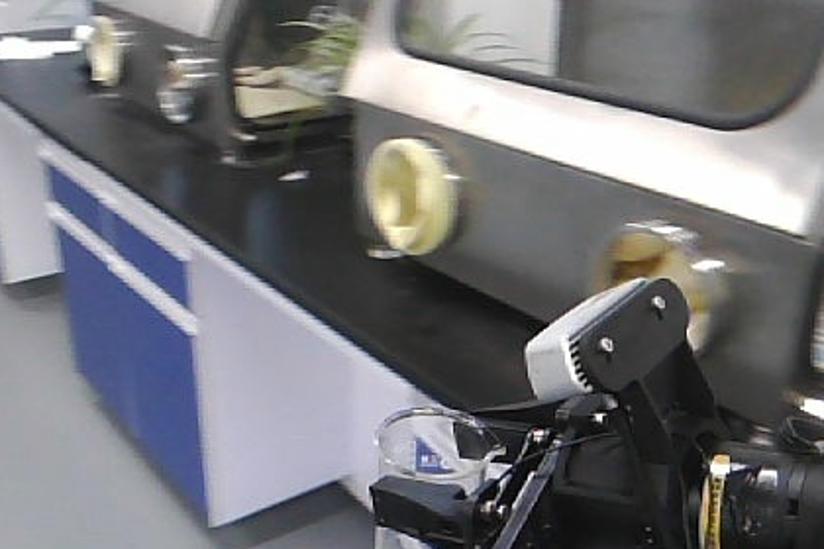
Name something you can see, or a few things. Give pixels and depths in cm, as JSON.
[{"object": "clear glass beaker", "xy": [469, 444], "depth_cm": 48.3}, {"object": "blue white lab bench", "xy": [250, 310], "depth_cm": 181.8}]
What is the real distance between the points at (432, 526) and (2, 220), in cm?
288.5
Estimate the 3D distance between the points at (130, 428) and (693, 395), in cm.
184.8
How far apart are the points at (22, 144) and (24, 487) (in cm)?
110.0
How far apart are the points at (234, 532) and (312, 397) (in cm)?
34.8
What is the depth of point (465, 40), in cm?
196.8
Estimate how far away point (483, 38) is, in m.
1.93
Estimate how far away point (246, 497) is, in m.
1.97
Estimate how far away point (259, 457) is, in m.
1.96
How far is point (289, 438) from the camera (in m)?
1.99
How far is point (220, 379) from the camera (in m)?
1.85
